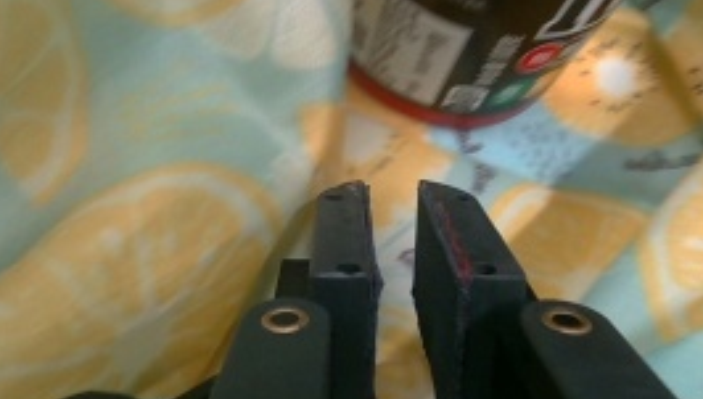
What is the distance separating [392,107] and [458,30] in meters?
0.032

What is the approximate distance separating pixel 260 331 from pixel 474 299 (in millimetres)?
28

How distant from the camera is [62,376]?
3.37 inches

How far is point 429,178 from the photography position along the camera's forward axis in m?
0.135

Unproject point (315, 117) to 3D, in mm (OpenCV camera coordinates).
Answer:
(-7, -16, 109)

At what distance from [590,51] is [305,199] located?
0.333 ft

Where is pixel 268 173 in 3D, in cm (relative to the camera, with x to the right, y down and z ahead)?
(-1.5, -0.5, 10.1)

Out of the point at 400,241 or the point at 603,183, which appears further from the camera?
the point at 603,183

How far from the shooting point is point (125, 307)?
0.297ft

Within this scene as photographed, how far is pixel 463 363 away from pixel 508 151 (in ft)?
0.252

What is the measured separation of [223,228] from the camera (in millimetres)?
97

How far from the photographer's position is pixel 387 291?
10.3 cm

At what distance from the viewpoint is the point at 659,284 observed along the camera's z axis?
9.9 centimetres

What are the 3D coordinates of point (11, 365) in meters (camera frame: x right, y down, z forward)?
(-0.051, 0.025, 0.084)

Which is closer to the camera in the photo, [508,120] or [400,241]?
[400,241]

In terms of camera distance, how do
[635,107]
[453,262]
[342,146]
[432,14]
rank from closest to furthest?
1. [453,262]
2. [432,14]
3. [342,146]
4. [635,107]

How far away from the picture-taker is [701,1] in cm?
16.3

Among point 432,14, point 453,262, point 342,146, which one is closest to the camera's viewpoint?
point 453,262

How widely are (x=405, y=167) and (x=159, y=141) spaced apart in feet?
0.189

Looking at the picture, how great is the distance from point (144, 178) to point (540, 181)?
0.091m

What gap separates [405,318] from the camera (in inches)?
3.97

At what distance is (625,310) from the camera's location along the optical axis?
0.322 feet
